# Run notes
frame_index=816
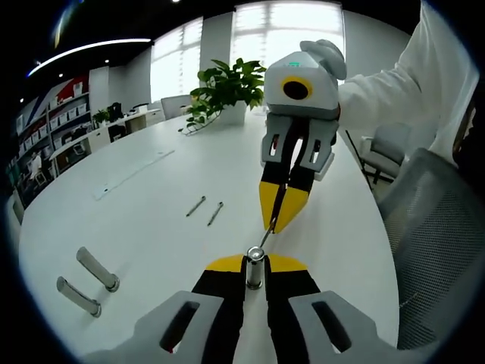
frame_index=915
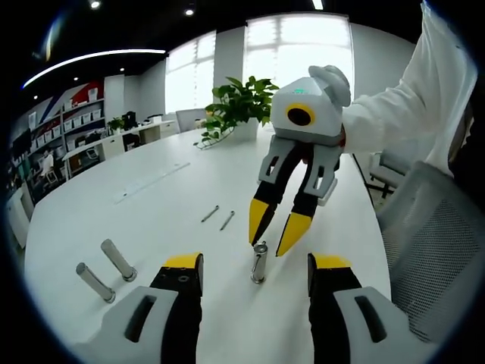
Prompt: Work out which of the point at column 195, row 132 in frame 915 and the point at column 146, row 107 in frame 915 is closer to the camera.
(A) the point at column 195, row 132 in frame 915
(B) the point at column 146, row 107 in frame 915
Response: A

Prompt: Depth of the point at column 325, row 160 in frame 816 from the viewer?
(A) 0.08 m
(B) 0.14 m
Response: B

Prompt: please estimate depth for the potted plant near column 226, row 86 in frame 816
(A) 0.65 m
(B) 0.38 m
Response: A

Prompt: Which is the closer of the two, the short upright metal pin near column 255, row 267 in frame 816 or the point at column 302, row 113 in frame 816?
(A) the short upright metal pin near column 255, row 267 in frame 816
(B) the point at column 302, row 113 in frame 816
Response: A

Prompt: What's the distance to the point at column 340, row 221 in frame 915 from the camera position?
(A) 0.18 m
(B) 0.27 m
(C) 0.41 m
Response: B

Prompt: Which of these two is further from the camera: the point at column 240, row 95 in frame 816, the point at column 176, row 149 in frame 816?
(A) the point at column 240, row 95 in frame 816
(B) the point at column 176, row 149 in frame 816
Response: A

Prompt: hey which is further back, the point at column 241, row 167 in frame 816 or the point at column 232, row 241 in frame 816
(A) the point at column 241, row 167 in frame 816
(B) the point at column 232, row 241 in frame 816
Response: A

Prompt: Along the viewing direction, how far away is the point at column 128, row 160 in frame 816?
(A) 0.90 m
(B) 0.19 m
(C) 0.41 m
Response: C

